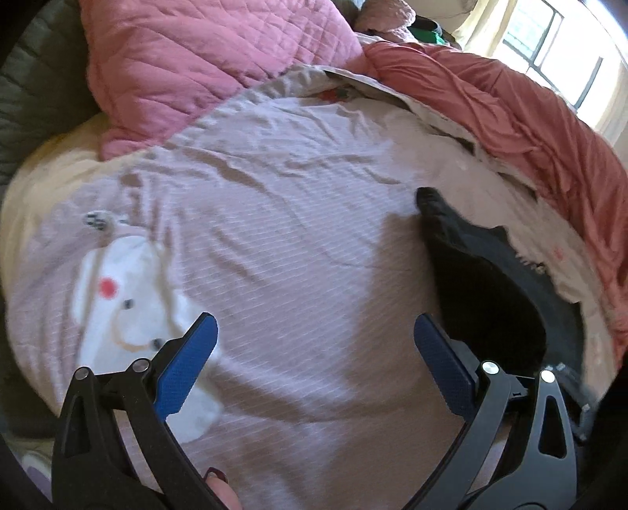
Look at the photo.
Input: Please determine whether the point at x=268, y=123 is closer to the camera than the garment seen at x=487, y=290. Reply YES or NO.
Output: NO.
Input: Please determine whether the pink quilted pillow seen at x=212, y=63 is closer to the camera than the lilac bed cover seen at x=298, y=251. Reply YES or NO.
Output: NO.
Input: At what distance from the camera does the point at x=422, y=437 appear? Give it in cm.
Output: ~11.7cm.
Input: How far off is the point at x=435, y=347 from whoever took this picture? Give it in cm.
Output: ~8.5cm.
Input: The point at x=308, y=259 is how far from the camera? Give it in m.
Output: ~0.180m.
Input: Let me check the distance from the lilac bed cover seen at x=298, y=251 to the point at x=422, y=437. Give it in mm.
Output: ~168mm.
